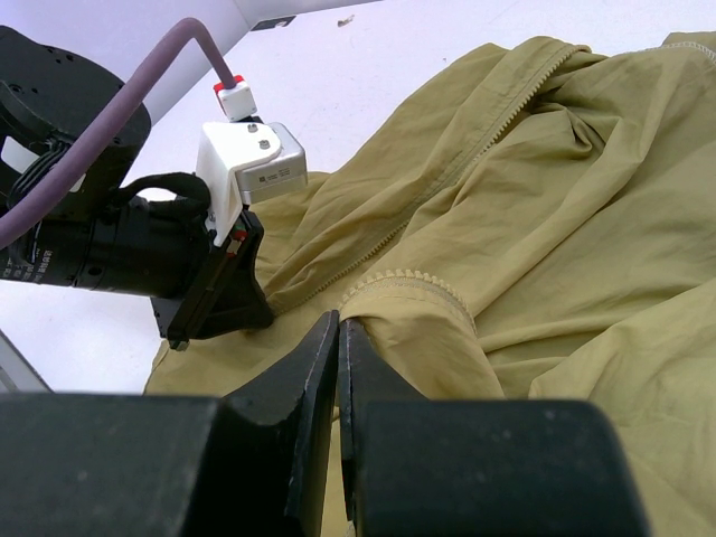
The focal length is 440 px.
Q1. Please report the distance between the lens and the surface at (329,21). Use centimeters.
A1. It's roughly 72.1 cm from the lens.

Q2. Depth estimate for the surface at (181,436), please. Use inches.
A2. It's 1.2 in away.

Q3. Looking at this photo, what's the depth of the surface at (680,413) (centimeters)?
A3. 18.6 cm from the camera.

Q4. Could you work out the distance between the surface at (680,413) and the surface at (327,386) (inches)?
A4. 7.1 in

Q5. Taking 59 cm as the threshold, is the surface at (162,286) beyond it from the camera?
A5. no

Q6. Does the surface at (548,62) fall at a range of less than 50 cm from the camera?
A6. yes

